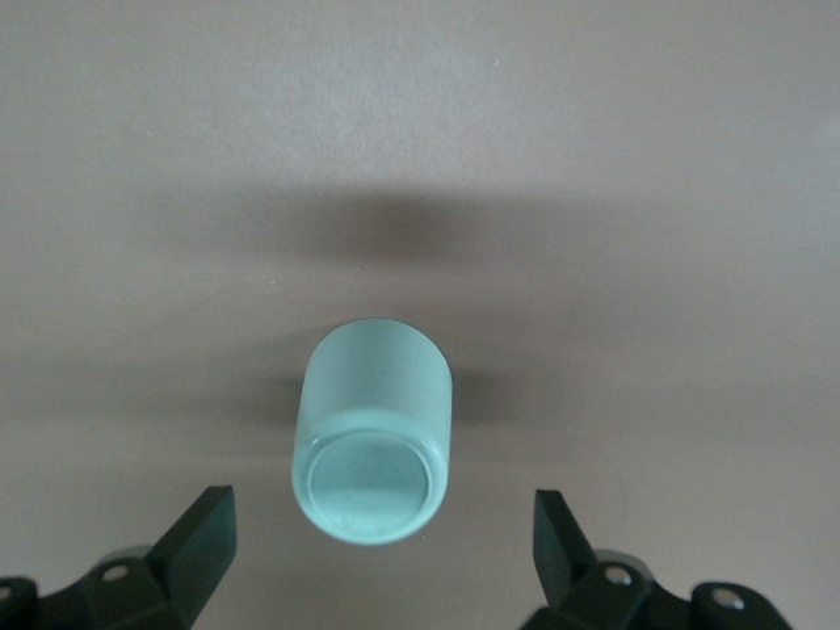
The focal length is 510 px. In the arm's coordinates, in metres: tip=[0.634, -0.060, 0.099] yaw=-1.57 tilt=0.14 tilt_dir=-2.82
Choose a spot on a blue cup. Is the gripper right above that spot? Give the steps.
Blue cup: pixel (374, 416)
Spot straight below the gripper: (390, 476)
Error right in the picture ≈ -0.005 m
Error up in the picture ≈ 0.022 m
Picture right, in the arm's axes = (cos(yaw), sin(yaw)) = (cos(-1.57), sin(-1.57)) = (0.001, -1.000)
Picture up, in the arm's axes = (-sin(yaw), cos(yaw)) = (1.000, 0.001)
Move = error right * picture right + error up * picture up = -0.005 * (0.001, -1.000) + 0.022 * (1.000, 0.001) = (0.022, 0.005) m
Goal = tip + move = (0.634, -0.060) + (0.022, 0.005) = (0.656, -0.055) m
Distance to move = sqrt(0.022^2 + 0.005^2) = 0.023 m
Lined up (within 0.02 m)? 0.023 >= 0.02, so no
